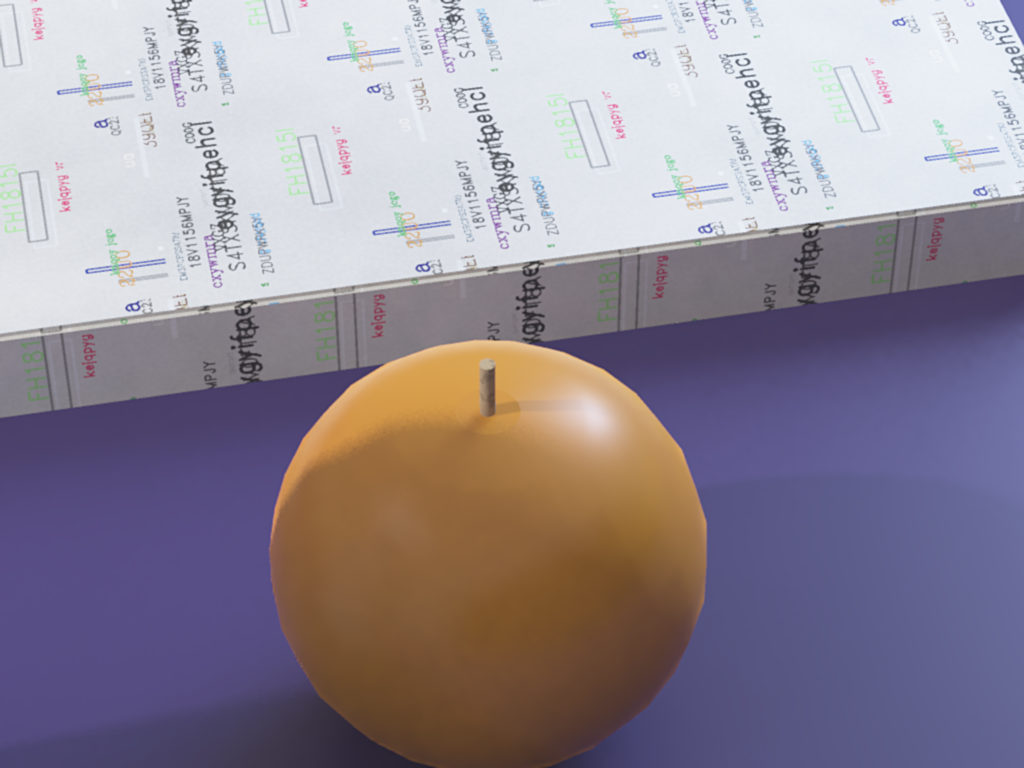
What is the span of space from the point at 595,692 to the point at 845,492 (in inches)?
3.81

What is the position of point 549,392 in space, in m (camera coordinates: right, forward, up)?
(0.006, 0.492, -0.001)

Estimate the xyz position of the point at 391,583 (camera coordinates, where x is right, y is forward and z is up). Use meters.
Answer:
(-0.018, 0.478, -0.030)

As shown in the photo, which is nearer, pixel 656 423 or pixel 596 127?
pixel 656 423

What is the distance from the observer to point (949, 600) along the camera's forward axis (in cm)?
54.7

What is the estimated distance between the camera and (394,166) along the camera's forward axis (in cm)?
60.0

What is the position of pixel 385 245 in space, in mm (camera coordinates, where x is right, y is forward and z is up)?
(-24, 584, 26)

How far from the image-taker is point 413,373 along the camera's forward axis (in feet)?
1.632

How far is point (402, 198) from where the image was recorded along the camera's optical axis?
594 mm

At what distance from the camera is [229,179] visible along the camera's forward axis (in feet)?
1.961

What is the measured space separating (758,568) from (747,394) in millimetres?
44

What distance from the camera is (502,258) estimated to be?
581mm

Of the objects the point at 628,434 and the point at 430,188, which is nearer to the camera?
the point at 628,434

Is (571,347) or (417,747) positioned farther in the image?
(571,347)

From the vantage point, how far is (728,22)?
2.077 ft

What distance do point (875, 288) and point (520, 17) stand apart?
3.69 inches

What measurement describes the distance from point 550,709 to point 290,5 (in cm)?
20.5

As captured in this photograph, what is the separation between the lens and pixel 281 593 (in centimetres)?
49.7

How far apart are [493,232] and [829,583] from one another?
3.72 inches

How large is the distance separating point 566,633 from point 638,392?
0.372ft

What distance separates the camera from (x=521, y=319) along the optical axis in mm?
589
